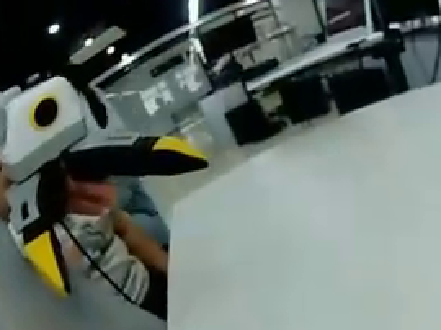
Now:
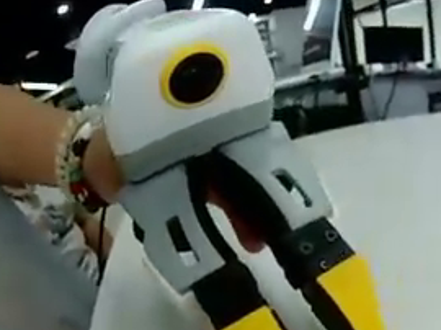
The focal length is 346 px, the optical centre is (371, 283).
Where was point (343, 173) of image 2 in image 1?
[422, 154]
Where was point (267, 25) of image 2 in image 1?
[269, 2]
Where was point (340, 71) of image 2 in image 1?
[378, 35]
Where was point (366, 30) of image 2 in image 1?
out of view
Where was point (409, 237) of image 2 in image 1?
out of view
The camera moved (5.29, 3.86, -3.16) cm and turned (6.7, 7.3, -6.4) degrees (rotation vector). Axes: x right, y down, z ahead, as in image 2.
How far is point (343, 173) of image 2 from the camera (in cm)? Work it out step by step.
Match in image 1: (422, 154)
Lens distortion: too large to triangulate
Estimated depth ≈ 38.7 cm
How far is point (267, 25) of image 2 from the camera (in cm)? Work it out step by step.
Match in image 1: (269, 2)
Lens distortion: too large to triangulate
Estimated depth ≈ 384.4 cm
